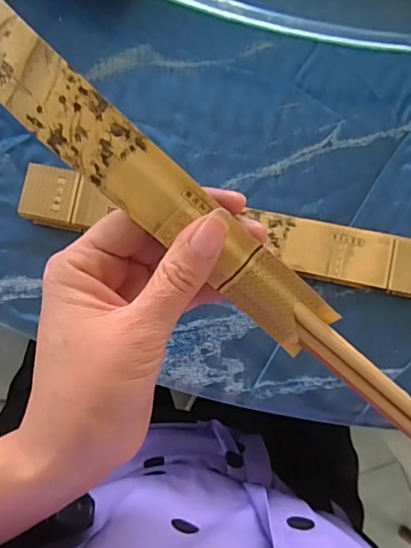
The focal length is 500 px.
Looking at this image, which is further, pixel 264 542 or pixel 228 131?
pixel 228 131

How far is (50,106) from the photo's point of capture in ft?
0.65

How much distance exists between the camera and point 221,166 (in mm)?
319

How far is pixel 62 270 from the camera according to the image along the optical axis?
8.01 inches

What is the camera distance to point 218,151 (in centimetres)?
32.0

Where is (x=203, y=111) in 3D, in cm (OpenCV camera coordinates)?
(-0.2, -10.2, 32.2)

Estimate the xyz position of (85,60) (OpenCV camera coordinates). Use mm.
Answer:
(-76, -134, 317)

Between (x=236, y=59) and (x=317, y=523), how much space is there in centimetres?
29.0

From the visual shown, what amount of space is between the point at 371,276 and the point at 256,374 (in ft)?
0.29

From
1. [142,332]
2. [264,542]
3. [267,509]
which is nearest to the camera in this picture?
[142,332]

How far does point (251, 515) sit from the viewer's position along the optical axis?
0.966ft

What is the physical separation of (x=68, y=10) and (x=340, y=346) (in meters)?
0.27

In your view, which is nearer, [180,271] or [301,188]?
[180,271]

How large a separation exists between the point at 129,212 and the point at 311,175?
0.16 metres

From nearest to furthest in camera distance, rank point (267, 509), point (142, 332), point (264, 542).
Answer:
point (142, 332), point (264, 542), point (267, 509)

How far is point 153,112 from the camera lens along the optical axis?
1.043 feet

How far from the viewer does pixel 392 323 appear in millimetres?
316

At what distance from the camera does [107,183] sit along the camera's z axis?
205 mm

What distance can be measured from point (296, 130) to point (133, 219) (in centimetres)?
16.1

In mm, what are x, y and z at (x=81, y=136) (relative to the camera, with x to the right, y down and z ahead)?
(-50, -55, 199)

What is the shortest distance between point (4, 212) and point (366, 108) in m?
0.24

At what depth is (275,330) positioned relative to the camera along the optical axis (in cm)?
21.7

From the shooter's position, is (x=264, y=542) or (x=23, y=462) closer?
(x=23, y=462)
